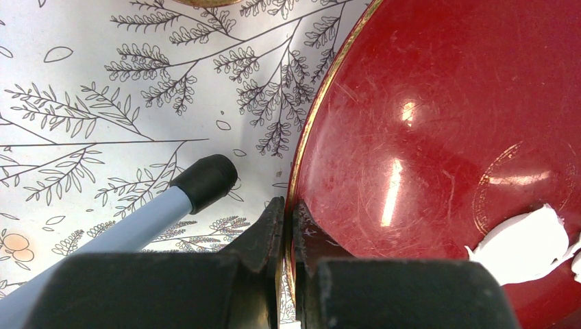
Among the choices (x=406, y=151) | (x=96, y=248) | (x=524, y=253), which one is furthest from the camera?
(x=524, y=253)

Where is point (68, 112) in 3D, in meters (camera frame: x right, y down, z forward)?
(-0.095, -0.023, 0.124)

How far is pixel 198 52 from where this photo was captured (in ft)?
0.407

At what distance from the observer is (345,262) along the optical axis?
0.033 meters

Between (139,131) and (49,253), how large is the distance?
0.262 ft

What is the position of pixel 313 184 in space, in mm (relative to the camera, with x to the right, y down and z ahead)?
(11, 8, 146)

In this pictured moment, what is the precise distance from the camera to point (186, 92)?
12.9 cm

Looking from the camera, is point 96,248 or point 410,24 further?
point 410,24

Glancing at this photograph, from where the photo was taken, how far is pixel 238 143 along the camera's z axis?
0.462 ft

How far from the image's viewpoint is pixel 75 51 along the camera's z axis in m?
0.116

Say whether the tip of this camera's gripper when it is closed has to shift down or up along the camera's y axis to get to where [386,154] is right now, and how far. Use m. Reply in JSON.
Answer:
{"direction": "up", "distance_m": 0.025}

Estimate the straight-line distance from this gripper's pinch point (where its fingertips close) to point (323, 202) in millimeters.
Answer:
18

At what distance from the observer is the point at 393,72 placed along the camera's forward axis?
0.135 metres

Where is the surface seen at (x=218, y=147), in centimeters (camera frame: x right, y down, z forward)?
(-3.5, -1.0, 14.0)

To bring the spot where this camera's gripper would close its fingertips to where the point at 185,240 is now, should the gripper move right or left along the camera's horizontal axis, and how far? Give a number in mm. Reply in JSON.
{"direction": "left", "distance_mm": 54}

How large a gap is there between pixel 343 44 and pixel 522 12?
0.089 m

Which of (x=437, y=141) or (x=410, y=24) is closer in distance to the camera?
(x=410, y=24)

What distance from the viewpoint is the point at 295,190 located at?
5.02 inches

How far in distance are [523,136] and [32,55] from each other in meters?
0.236

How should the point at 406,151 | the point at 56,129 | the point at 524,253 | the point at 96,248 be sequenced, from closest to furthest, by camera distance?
the point at 96,248 → the point at 56,129 → the point at 406,151 → the point at 524,253

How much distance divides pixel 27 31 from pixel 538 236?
28.4 cm

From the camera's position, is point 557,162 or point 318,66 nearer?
point 318,66

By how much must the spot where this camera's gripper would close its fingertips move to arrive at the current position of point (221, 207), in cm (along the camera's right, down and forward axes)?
(-3.4, 0.2, 0.2)

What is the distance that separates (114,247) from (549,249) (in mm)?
247

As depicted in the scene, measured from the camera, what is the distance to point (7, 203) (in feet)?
0.436

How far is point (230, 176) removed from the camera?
5.22 inches

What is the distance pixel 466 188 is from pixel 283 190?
0.106 m
